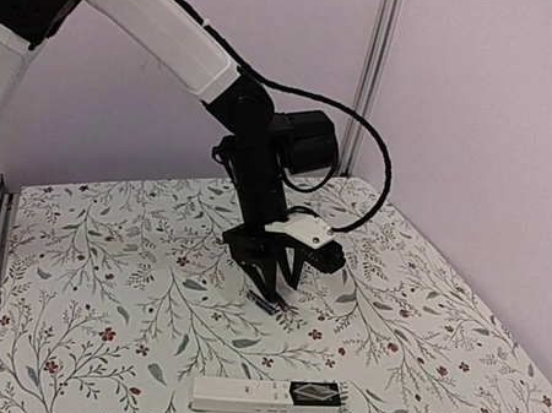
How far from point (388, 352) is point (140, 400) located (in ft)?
1.000

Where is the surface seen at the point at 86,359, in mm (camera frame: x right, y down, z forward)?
(-201, 162, 392)

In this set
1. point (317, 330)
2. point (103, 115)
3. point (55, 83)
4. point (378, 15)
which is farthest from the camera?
point (378, 15)

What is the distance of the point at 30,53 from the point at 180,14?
0.523ft

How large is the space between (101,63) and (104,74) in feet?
0.070

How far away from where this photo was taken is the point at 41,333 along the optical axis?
15.82 inches

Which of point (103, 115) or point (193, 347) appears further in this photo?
point (103, 115)

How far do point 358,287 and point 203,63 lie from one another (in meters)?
0.379

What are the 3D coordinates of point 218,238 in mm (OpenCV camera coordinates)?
(-86, 48, 629)

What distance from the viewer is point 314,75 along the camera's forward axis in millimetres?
826

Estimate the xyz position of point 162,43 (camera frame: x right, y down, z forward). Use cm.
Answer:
(-10.9, -16.2, 38.2)

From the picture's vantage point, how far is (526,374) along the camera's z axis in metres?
0.498

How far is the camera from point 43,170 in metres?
0.695

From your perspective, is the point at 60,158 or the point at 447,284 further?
the point at 60,158

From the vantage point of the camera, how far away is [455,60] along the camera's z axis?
26.34 inches

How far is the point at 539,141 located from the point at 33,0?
2.169ft

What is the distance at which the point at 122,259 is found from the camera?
0.541 meters

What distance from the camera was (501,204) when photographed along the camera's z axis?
0.609 metres

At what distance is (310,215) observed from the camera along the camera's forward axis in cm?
49.6

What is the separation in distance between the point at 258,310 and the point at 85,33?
1.706 ft

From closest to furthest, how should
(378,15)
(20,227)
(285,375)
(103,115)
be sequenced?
1. (285,375)
2. (20,227)
3. (103,115)
4. (378,15)

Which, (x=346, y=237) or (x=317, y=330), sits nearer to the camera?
(x=317, y=330)

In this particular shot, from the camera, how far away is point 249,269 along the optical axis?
0.519 metres
